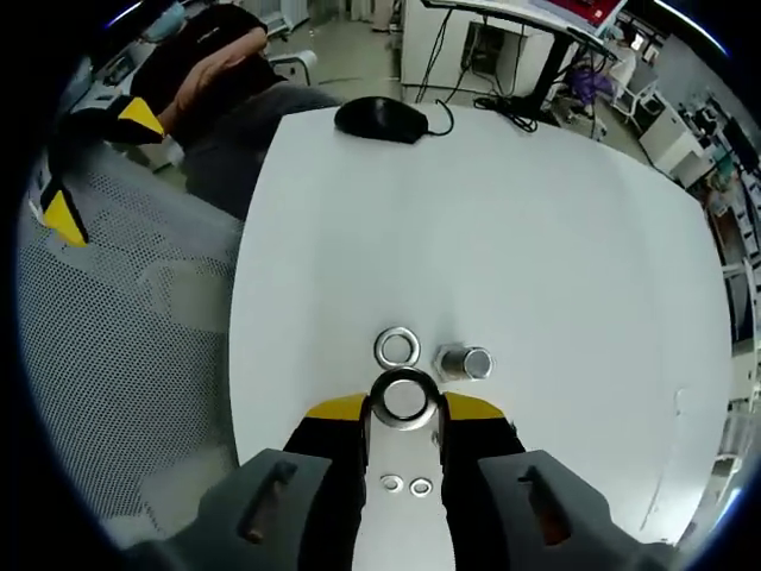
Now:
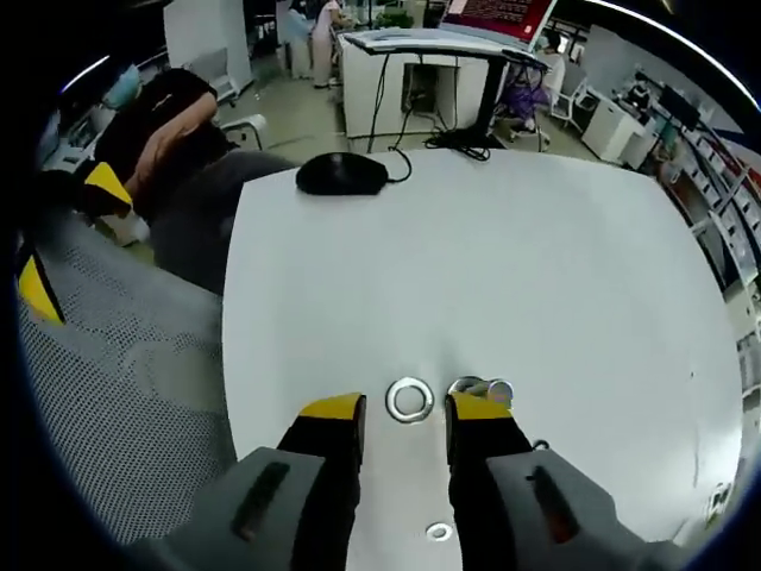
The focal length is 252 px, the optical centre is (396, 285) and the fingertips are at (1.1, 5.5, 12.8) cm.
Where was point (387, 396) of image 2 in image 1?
[376, 343]
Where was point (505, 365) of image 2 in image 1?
[497, 339]
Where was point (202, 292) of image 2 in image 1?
[226, 216]
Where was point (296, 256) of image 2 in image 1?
[324, 192]
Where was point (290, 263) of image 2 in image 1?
[317, 198]
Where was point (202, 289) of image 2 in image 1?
[226, 214]
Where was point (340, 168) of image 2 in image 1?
[381, 112]
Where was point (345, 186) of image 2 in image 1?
[383, 131]
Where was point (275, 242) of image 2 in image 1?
[305, 176]
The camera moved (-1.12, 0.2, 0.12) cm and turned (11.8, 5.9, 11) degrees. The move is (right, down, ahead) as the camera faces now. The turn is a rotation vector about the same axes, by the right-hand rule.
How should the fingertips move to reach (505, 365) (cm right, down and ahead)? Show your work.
Match in image 1: (497, 339)
Lens distortion: too large to triangulate
Estimated depth: about 18.7 cm
Right of the camera: about 9.1 cm
Down from the camera: about 6.6 cm
From the fingertips = (right, down, depth) - fingertips = (9.1, 6.6, 18.7) - (1.1, 5.5, 12.8) = (8.0, 1.1, 5.9) cm
Is that point where the fingertips would close? no
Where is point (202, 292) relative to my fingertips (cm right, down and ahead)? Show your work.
Match in image 1: (226, 216)
Lens distortion: too large to triangulate
Estimated depth: about 19.8 cm
Right of the camera: about -19.5 cm
Down from the camera: about 0.6 cm
From the fingertips = (right, down, depth) - fingertips = (-19.5, 0.6, 19.8) - (1.1, 5.5, 12.8) = (-20.6, -4.9, 7.0) cm
Is that point where the fingertips would close? no
